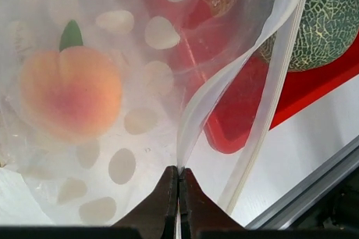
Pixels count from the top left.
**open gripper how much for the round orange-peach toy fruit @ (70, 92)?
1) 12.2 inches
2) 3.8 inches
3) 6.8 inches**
2) 3.8 inches

